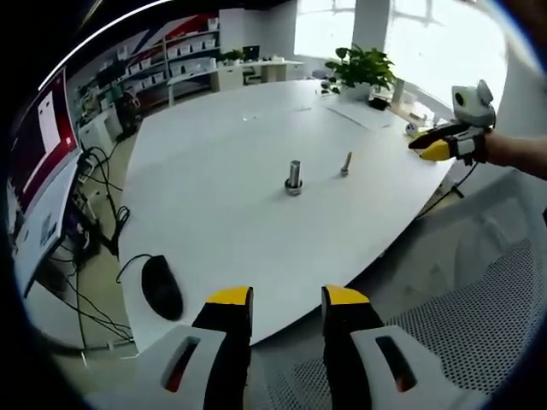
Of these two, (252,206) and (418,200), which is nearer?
(252,206)

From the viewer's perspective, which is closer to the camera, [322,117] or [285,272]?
[285,272]

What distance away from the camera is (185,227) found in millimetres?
302

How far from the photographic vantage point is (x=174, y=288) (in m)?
0.220

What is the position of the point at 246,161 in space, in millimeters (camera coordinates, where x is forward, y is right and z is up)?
(425, -90, 112)

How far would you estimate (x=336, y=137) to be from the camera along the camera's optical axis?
1.699 feet

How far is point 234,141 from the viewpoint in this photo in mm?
490

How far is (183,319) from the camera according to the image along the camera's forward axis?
20.0cm

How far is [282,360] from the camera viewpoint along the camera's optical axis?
0.583 feet

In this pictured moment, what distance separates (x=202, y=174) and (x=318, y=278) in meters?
0.339

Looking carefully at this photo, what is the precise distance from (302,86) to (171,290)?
122.0 cm

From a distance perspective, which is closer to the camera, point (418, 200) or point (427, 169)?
point (418, 200)

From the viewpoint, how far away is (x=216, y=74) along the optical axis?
85.68 inches

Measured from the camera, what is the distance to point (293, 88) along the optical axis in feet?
3.067

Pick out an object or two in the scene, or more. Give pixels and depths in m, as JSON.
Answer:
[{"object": "larger stud", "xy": [295, 178], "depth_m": 0.330}]

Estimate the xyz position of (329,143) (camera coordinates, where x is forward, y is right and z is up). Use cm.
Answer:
(49.3, 13.3, 18.9)

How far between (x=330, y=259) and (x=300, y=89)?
1.037 meters

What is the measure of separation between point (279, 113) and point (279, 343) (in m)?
0.705
